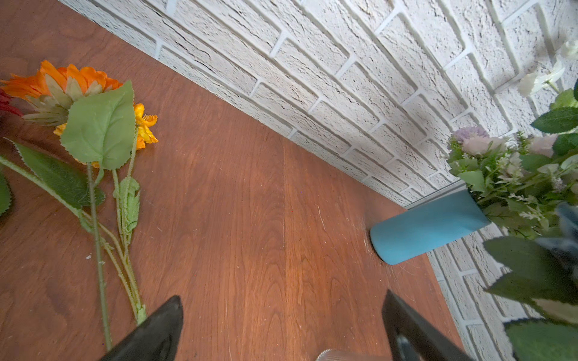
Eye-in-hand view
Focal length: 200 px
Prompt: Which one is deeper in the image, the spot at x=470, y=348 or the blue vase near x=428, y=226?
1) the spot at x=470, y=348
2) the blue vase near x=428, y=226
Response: 1) the spot at x=470, y=348

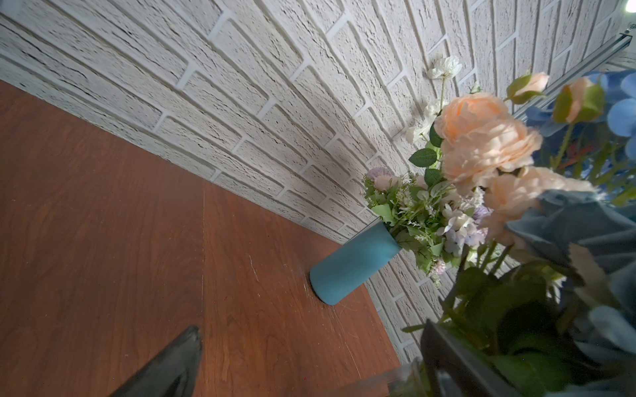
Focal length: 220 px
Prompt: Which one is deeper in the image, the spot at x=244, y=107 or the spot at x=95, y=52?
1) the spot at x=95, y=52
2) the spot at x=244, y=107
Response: 2) the spot at x=244, y=107

